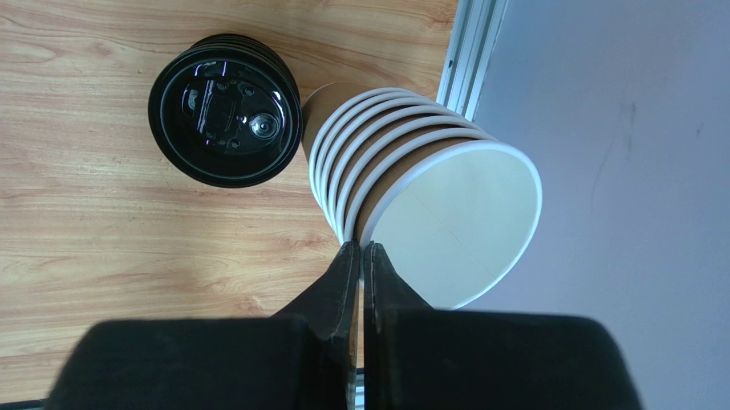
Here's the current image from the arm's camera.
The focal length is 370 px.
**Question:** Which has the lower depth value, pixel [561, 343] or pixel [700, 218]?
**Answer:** Looks like pixel [561, 343].

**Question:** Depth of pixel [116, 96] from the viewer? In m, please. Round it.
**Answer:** Its depth is about 0.27 m.

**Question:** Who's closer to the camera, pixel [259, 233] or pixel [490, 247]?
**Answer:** That would be pixel [490, 247].

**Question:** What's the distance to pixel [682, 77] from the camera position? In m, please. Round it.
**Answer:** I'd estimate 0.20 m.

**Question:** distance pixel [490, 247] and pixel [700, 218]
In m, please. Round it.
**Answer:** Somewhere around 0.12 m.

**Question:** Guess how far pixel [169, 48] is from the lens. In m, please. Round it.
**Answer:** That's 0.27 m.

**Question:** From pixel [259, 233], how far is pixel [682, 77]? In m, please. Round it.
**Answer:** That's roughly 0.33 m.

